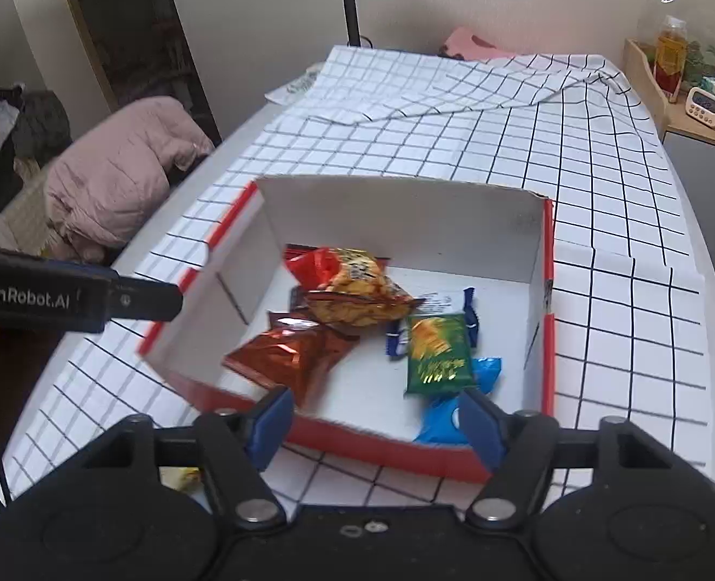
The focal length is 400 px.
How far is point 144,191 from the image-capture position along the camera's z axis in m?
0.91

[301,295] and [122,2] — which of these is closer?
[301,295]

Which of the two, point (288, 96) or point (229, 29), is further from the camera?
point (229, 29)

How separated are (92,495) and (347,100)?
786mm

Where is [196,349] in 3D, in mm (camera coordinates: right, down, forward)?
(-140, 50, 328)

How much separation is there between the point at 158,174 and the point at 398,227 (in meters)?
0.85

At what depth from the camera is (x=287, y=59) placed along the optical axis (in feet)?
3.38

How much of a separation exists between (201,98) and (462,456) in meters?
3.27

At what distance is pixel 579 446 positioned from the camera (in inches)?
3.07

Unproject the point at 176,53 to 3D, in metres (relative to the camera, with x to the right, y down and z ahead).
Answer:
(-1.481, -1.911, 2.612)

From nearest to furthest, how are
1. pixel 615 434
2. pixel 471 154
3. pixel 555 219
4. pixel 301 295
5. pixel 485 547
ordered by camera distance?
pixel 485 547 < pixel 615 434 < pixel 301 295 < pixel 555 219 < pixel 471 154

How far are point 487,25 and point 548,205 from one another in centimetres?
77.6

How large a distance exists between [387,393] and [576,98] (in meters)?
0.63

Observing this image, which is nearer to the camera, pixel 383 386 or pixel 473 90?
pixel 383 386

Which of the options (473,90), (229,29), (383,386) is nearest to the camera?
(383,386)

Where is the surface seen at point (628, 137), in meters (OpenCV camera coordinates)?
(0.446, -0.261, 0.524)

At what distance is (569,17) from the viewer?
683 mm

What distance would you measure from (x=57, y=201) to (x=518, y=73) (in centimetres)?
121.6

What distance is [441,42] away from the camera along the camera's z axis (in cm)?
86.8

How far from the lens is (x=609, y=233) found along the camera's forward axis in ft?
1.33

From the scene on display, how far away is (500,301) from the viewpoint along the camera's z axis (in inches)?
14.65

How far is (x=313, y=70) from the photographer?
0.87 m

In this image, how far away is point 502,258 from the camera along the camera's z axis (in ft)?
1.20
